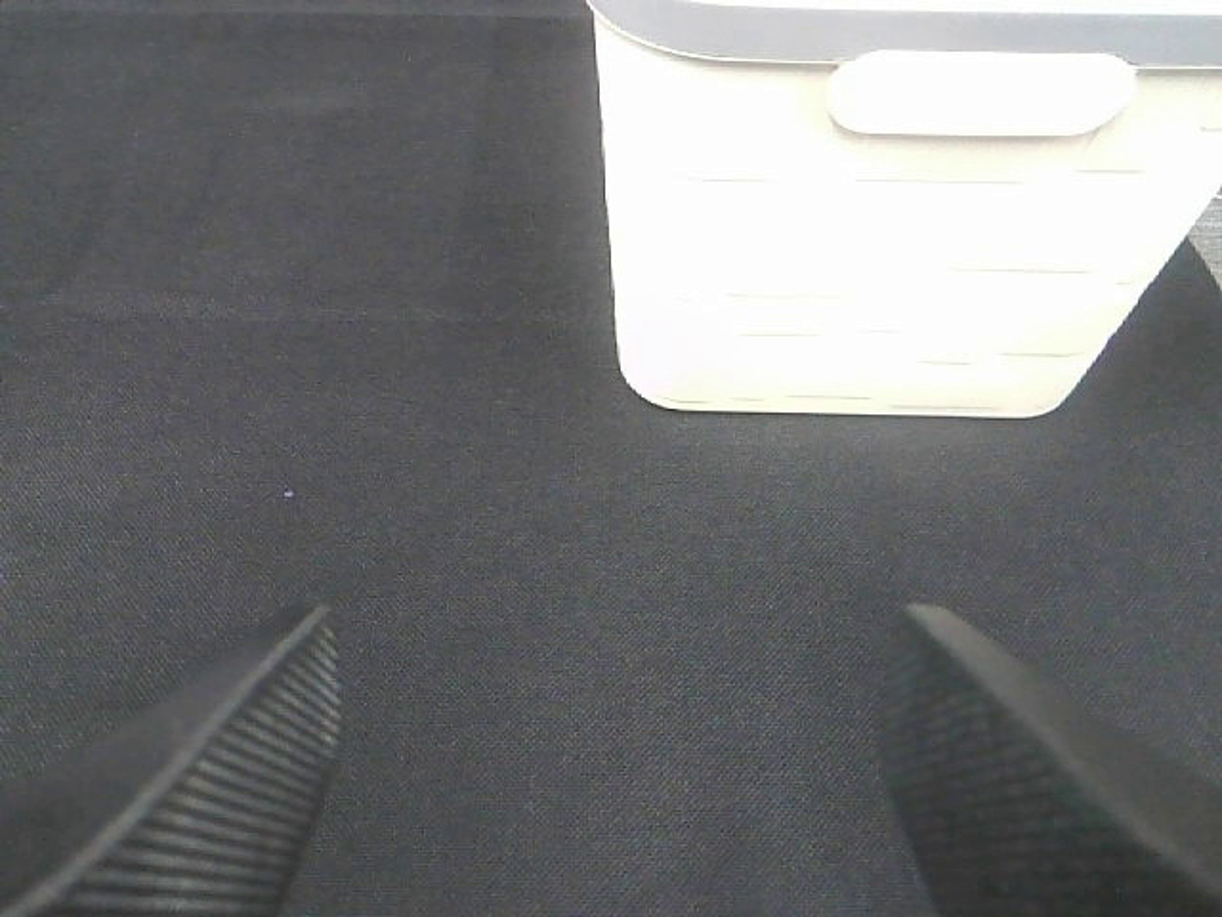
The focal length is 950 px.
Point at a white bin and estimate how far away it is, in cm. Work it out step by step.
Position in the image: (862, 268)
Opposite edges: (608, 209), (1203, 209)
Size in pixels = 1203 − 608 = 595 px
Physical size ≈ 21.0 cm
Depth = focal length × physical size ÷ size in pixels = 950 × 21.0 ÷ 595 = 33.5 cm
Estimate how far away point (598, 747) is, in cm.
35.4
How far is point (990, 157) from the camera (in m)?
0.318
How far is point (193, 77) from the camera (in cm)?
62.4
